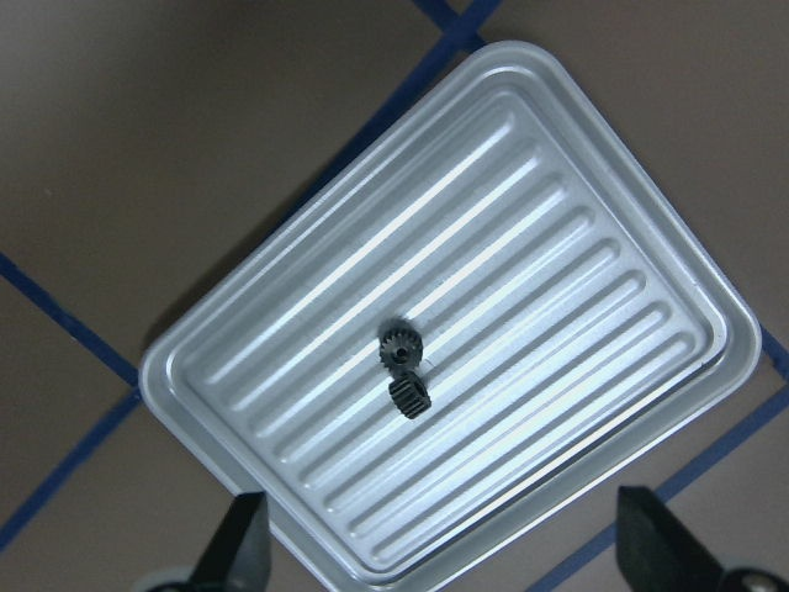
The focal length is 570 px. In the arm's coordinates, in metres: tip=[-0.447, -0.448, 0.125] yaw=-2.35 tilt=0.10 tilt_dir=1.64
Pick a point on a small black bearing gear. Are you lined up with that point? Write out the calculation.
Small black bearing gear: at (409, 394)
Going straight down, the gripper lands at: (438, 360)
Error right in the image ≈ -0.014 m
Error up in the image ≈ -0.011 m
Image right, in the arm's axes = (cos(yaw), sin(yaw)) = (cos(-2.35), sin(-2.35)) = (-0.703, -0.711)
Image up, in the arm's axes = (-sin(yaw), cos(yaw)) = (0.711, -0.703)
Move = error right × image right + error up × image up = -0.014 × (-0.703, -0.711) + (-0.011) × (0.711, -0.703) = (0.002, 0.018) m
Target = tip + move = (-0.447, -0.448) + (0.002, 0.018) = (-0.445, -0.430) m
Length of the move = √(0.002² + 0.018²) = 0.018 m
Lined up (within 0.02 m)? 0.018 < 0.02, so yes
